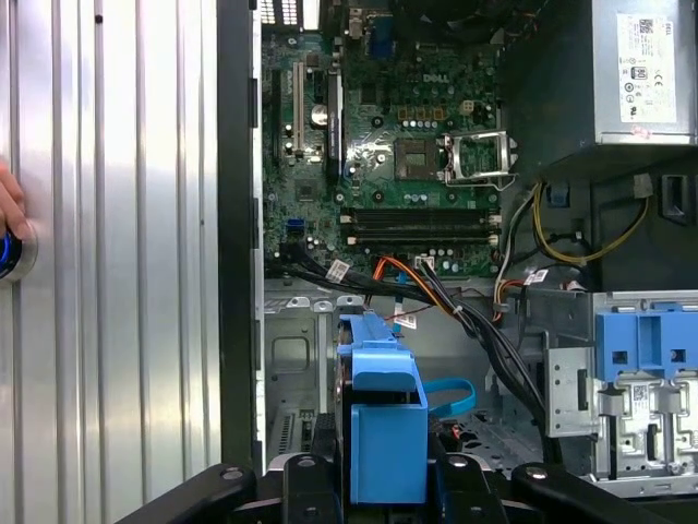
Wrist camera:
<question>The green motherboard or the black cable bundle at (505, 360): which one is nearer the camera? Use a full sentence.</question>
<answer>Out of the green motherboard and the black cable bundle at (505, 360), closest to the camera is the black cable bundle.</answer>
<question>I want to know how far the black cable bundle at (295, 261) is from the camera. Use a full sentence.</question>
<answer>In this image, the depth of the black cable bundle at (295, 261) is roughly 15.1 inches.</answer>
